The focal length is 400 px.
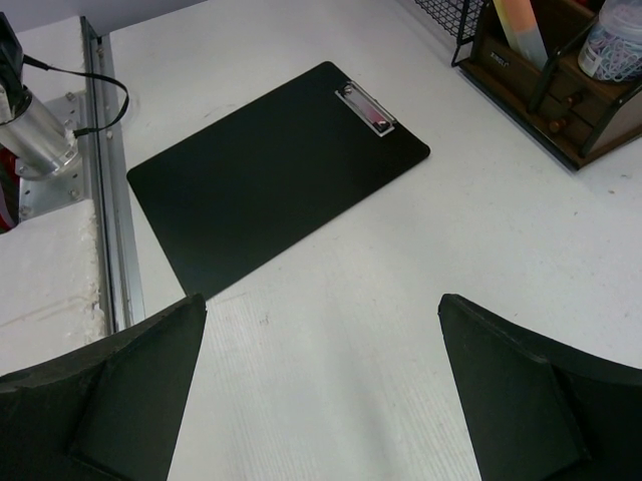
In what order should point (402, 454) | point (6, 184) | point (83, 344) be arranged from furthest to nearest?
point (6, 184)
point (83, 344)
point (402, 454)

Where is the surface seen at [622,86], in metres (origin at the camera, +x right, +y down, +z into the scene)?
(0.264, -0.140, 0.348)

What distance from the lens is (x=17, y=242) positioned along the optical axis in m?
0.450

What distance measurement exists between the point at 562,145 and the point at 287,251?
0.308 meters

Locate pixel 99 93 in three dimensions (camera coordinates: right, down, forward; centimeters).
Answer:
(-32.5, -21.5, 56.0)

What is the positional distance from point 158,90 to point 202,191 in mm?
204

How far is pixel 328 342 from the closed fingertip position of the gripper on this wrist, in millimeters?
222

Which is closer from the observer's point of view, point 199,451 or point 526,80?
point 199,451

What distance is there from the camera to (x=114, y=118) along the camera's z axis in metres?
0.534

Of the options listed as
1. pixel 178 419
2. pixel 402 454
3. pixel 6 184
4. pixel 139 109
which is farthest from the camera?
pixel 139 109

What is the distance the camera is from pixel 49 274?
42.3 cm

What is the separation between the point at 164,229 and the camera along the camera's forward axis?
0.439 metres

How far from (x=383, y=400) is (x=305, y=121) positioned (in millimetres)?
333

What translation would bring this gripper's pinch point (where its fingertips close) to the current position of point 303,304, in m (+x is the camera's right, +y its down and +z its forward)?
(-0.020, 0.035, 0.232)

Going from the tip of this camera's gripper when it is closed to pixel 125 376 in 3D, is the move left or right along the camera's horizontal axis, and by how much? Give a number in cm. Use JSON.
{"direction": "left", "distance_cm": 4.4}

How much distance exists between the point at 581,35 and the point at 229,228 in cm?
39.4

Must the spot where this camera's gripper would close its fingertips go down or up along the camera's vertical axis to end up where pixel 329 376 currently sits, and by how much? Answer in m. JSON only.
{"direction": "down", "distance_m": 0.094}

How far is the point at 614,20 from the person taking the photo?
324 mm

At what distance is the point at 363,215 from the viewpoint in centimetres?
41.8

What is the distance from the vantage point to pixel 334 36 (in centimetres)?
56.3

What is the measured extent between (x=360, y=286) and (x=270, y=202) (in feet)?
0.461

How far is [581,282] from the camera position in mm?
359

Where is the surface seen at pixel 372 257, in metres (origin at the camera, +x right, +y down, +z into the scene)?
(0.046, 0.014, 0.395)

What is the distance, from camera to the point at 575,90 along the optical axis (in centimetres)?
37.9

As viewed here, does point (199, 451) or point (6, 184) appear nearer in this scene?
point (199, 451)

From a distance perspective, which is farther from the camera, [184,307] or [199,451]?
[199,451]
